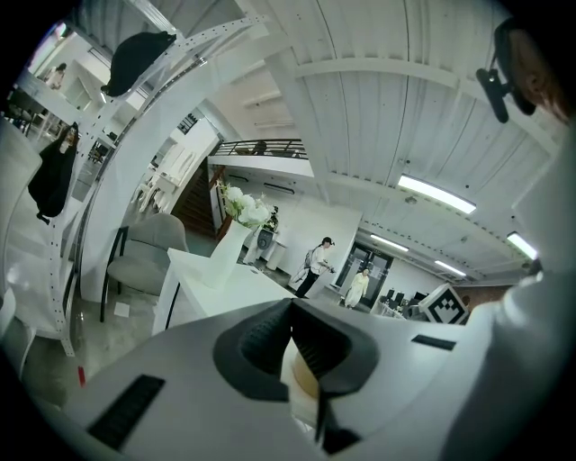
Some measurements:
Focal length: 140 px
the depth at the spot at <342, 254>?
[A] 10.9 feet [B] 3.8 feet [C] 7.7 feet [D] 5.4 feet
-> [A] 10.9 feet
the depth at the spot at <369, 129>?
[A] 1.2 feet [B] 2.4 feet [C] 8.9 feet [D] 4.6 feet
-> [D] 4.6 feet
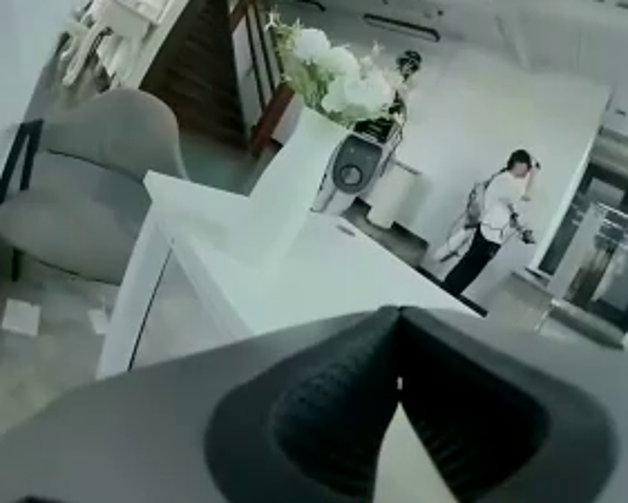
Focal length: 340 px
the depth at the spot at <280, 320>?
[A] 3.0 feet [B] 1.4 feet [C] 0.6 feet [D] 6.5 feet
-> [B] 1.4 feet
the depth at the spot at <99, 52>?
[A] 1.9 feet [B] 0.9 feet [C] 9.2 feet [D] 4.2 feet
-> [C] 9.2 feet
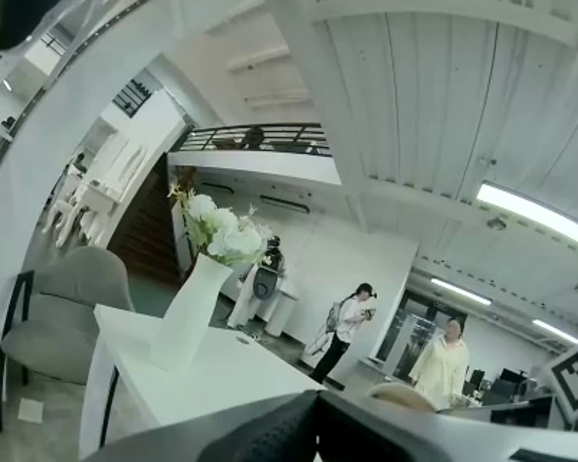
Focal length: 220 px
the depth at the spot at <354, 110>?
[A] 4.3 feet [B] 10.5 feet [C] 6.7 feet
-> [C] 6.7 feet
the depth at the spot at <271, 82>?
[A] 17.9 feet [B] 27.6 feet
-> [A] 17.9 feet
